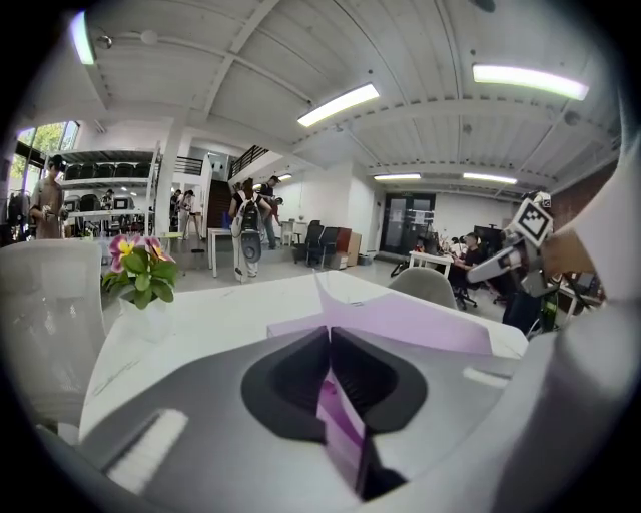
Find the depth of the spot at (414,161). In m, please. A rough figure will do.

Seen from the camera, the spot at (414,161) lies at a depth of 3.1 metres.

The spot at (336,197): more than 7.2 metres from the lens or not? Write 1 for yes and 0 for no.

0

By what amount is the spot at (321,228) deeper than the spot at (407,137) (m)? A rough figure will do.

The spot at (321,228) is farther from the camera than the spot at (407,137) by 1.5 metres.

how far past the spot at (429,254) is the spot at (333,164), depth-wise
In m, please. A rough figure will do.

Depth-wise, the spot at (333,164) exceeds the spot at (429,254) by 1.9 metres.

